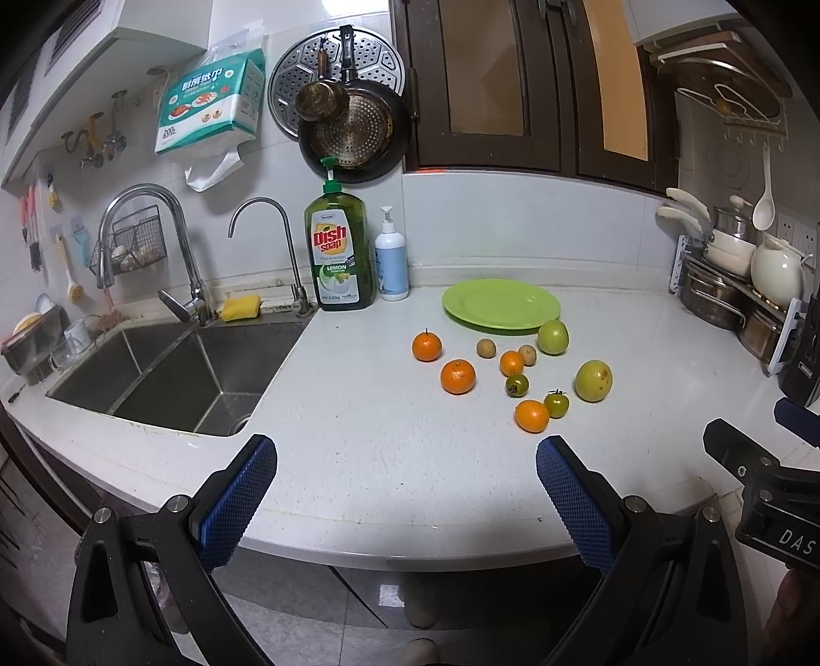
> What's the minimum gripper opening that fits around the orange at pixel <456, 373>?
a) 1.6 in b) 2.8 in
a) 1.6 in
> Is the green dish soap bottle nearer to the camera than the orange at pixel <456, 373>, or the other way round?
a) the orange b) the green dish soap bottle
a) the orange
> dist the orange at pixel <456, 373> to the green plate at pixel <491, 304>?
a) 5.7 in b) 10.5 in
b) 10.5 in
